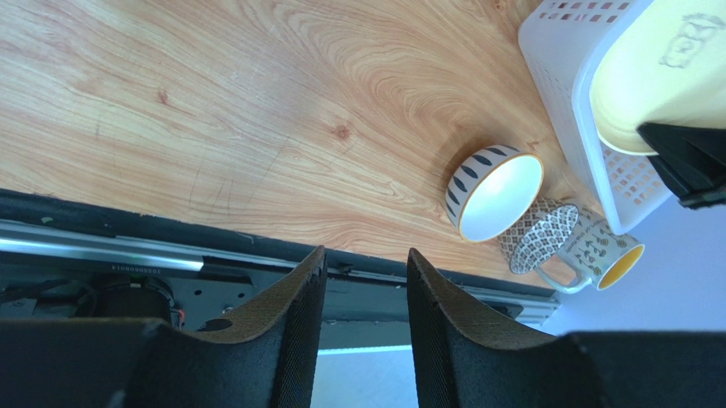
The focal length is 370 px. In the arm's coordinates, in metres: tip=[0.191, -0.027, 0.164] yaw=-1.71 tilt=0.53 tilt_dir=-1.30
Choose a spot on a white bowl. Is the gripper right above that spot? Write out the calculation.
White bowl: at (498, 196)
Going straight down, the gripper lands at: (261, 108)
Offset right in the image ≈ 0.238 m
Offset up in the image ≈ -0.141 m
Image right, in the arm's axes = (cos(yaw), sin(yaw)) = (cos(-1.71), sin(-1.71)) = (-0.139, -0.990)
Image up, in the arm's axes = (-sin(yaw), cos(yaw)) = (0.990, -0.139)
Move = offset right * image right + offset up * image up = 0.238 * (-0.139, -0.990) + (-0.141) * (0.990, -0.139) = (-0.173, -0.216) m
Target = tip + move = (0.191, -0.027) + (-0.173, -0.216) = (0.018, -0.243) m
Length of the move = sqrt((-0.173)^2 + (-0.216)^2) = 0.277 m
Lined up (within 0.02 m)? 0.277 >= 0.02, so no
